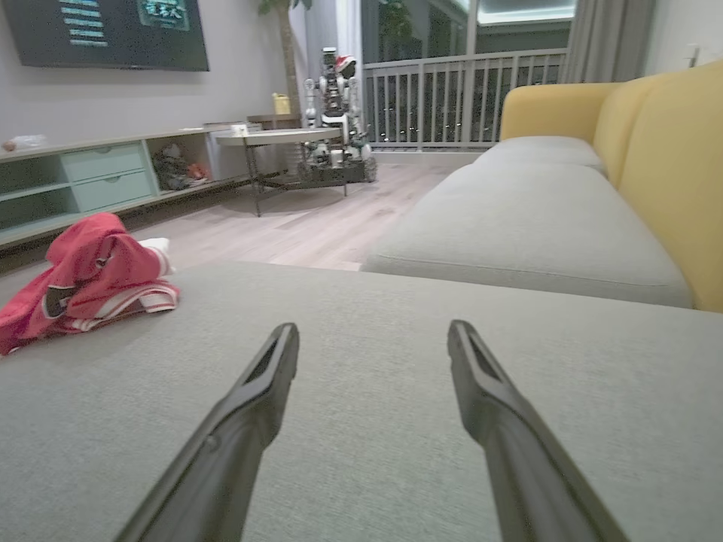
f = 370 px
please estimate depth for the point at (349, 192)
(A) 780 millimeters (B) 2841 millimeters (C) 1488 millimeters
B
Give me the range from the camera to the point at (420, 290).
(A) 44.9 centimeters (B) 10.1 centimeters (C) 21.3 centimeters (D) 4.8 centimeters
A
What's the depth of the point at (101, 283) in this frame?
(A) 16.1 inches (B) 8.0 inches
A
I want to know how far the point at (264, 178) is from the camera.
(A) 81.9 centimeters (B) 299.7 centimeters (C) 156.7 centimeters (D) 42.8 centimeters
B
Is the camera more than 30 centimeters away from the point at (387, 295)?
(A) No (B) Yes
B
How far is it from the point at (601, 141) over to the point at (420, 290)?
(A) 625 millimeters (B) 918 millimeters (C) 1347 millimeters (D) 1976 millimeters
D
